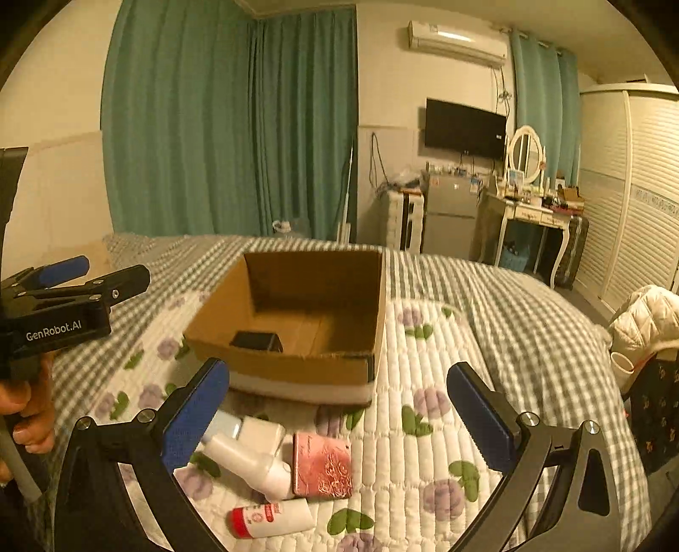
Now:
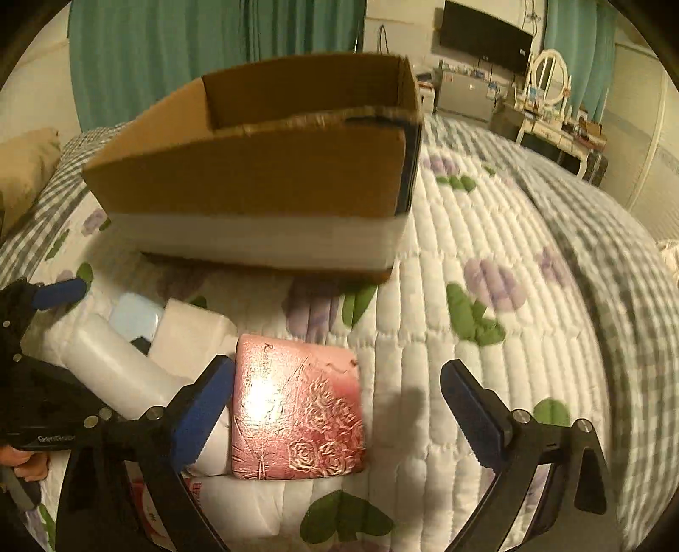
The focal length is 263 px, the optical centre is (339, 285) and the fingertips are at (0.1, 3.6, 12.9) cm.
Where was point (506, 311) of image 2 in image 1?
[435, 417]
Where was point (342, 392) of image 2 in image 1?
[342, 459]
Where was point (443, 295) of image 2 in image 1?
[400, 412]
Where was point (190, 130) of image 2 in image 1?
[240, 297]
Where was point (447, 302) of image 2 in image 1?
[401, 416]
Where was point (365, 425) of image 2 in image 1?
[353, 475]
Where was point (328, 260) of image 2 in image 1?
[338, 400]
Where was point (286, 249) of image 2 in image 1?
[317, 395]
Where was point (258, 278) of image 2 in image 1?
[298, 405]
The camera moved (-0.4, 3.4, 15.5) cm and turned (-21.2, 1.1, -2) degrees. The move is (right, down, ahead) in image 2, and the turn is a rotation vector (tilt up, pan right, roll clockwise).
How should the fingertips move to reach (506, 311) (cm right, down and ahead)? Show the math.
Same point in image 1: (435, 417)
Lens distortion: large, but it has little effect on this depth
With the camera's turn undone = (435, 417) rotated by (21.2, -1.1, 2) degrees = (417, 312)
Disparity in x = 417 - 506 = -89 px
Pixels from centre = 417 - 339 = 78 px
Depth = (focal length · move right - pixels from centre · move ahead) / disparity = (263 · (-0.4) - 78 · 15.5) / (-89) = (-105.2 - 1209) / (-89) = -1314.2 / (-89) = 14.8 cm
Right of the camera ≈ 11.1 cm
Down from the camera ≈ 1.7 cm
Offset = (right, down, depth) - fingertips = (11.1, 1.7, 14.8) - (0.1, 3.6, 12.9) = (11.0, -1.9, 1.9) cm
Is that point where the fingertips would close? no
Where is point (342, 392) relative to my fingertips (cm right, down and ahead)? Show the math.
Same point in image 1: (342, 459)
Lens distortion: too large to triangulate
Estimated depth ≈ 11.7 cm
Right of the camera ≈ 0.2 cm
Down from the camera ≈ 5.1 cm
Offset = (right, down, depth) - fingertips = (0.2, 5.1, 11.7) - (0.1, 3.6, 12.9) = (0.1, 1.5, -1.2) cm
Is that point where the fingertips would close? maybe
